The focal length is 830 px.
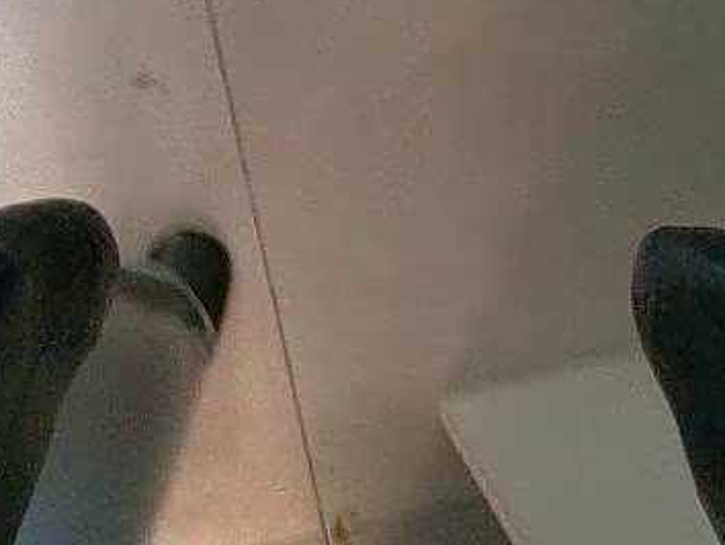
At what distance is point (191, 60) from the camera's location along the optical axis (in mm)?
589

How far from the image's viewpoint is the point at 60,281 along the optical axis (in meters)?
0.082

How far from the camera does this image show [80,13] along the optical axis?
575 millimetres

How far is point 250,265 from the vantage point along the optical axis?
0.625 m

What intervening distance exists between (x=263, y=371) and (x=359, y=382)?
74 millimetres

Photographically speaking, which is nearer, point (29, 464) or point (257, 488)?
point (29, 464)

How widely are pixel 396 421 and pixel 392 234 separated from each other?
0.477 feet

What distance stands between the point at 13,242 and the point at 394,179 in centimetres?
55.3

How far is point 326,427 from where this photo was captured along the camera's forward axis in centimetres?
65.8

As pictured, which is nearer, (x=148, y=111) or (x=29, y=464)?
(x=29, y=464)

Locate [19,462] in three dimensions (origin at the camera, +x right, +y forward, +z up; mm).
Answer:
(-31, 76, -17)

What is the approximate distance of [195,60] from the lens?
0.590 metres

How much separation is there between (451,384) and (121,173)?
0.297 m

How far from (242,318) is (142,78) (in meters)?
0.195

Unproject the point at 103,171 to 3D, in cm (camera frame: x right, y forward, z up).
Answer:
(-19.2, 59.9, 7.5)

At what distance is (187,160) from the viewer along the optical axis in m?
0.604

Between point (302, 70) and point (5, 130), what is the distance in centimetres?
22.4

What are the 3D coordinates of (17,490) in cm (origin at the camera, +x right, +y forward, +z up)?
(-3.2, 7.6, -2.0)

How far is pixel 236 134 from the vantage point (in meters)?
0.603

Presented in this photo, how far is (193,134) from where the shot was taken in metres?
0.600
